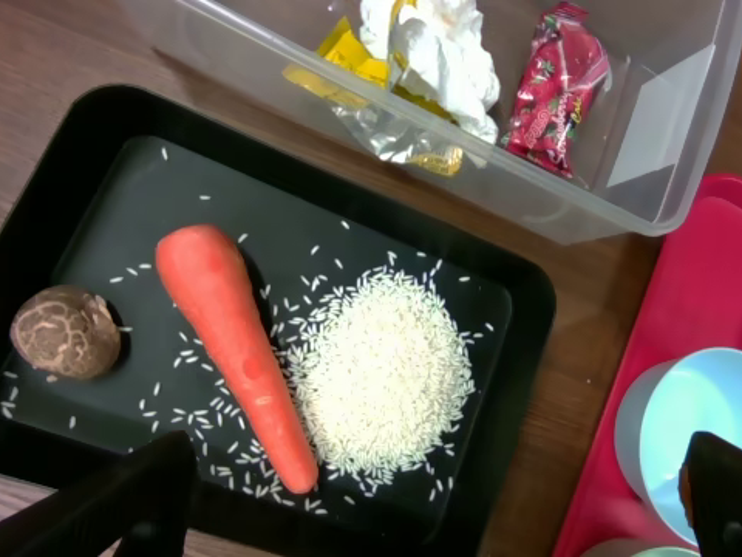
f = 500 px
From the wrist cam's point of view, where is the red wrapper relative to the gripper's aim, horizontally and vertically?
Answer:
77 millimeters to the right, 49 millimeters up
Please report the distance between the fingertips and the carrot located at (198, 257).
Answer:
196 millimeters
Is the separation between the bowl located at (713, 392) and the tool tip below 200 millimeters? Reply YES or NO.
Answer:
NO
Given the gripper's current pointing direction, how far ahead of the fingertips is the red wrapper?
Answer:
274 millimeters
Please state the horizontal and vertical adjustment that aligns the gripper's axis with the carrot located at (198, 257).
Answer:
120 millimeters to the left, 25 millimeters down
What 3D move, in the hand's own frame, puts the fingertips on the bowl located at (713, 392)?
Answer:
187 millimeters to the right, 149 millimeters down, 206 millimeters forward
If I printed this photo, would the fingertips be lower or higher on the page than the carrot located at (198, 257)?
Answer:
lower
